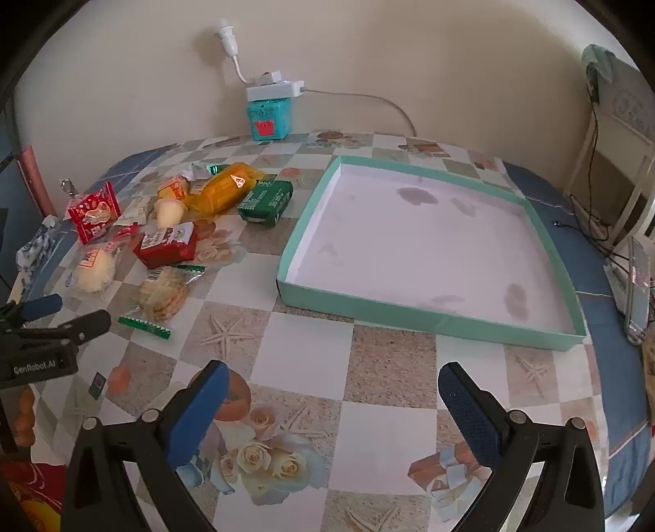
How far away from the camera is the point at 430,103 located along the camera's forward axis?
39.2cm

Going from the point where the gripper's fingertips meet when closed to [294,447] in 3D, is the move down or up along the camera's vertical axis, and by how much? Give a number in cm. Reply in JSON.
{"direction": "down", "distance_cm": 6.4}

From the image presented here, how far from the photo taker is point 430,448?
0.433ft

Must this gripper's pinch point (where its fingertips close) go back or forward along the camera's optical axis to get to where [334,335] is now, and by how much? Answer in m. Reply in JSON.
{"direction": "forward", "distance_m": 0.058}

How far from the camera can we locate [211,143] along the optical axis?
0.471 metres

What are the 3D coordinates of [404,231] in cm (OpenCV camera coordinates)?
(7.8, -6.0, 25.7)

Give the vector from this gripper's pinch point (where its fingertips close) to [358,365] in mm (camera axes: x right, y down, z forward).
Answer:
(18, 19, 43)

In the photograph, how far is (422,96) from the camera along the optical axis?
0.384 m

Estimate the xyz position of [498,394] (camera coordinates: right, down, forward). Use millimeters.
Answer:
(129, 83, 151)

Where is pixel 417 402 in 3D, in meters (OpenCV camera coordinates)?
(0.059, 0.079, 0.154)

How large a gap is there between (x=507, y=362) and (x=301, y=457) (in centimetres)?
17.5

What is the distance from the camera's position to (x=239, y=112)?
0.456 m

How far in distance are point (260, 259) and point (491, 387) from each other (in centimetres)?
23.3

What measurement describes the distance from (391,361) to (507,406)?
0.345 feet

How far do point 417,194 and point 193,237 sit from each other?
0.917 feet

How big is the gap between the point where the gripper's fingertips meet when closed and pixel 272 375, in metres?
0.062

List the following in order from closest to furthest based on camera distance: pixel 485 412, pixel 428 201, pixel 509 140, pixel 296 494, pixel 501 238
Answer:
1. pixel 485 412
2. pixel 296 494
3. pixel 501 238
4. pixel 428 201
5. pixel 509 140

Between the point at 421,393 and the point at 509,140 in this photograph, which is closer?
the point at 421,393

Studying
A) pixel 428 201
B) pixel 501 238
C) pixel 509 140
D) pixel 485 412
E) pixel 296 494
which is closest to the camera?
pixel 485 412

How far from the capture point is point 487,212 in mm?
291

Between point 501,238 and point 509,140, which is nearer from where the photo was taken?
point 501,238

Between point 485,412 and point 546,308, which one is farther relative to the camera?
point 546,308

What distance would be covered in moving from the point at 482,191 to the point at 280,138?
39.5cm

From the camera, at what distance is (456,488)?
0.357 feet

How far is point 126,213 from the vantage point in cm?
27.7

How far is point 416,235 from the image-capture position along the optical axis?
255 mm

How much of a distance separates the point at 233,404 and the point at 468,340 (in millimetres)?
187
